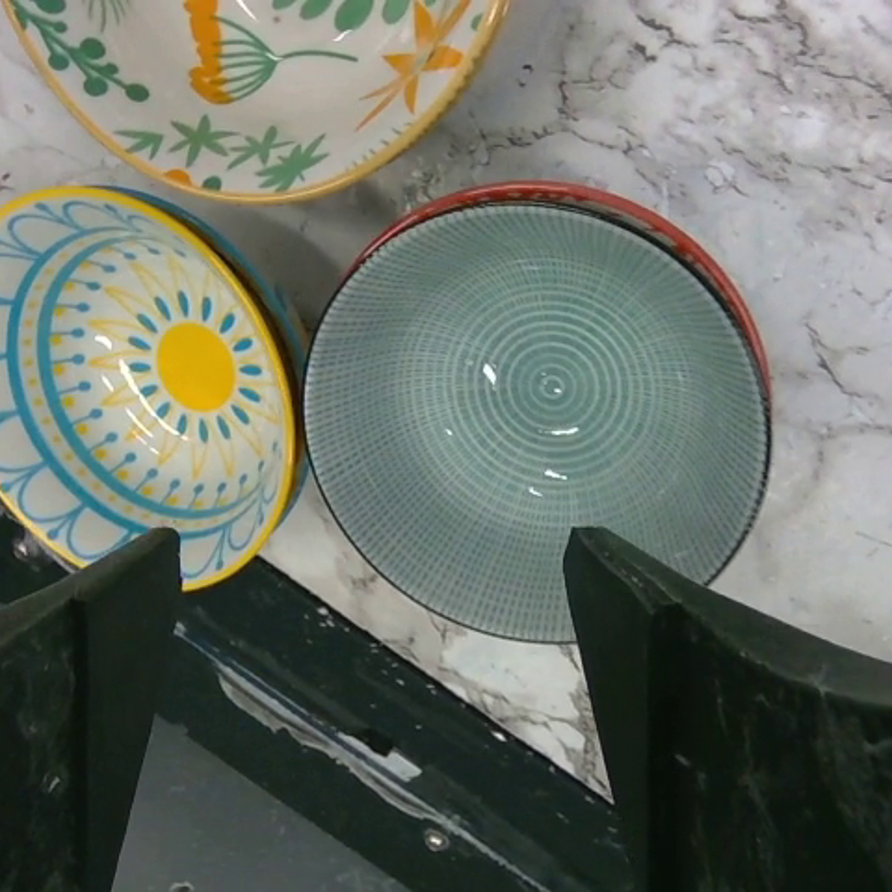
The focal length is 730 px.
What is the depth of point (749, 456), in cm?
16.4
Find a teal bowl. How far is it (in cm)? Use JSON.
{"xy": [524, 376], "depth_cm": 21.9}
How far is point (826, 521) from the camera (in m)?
0.233
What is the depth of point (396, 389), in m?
0.214
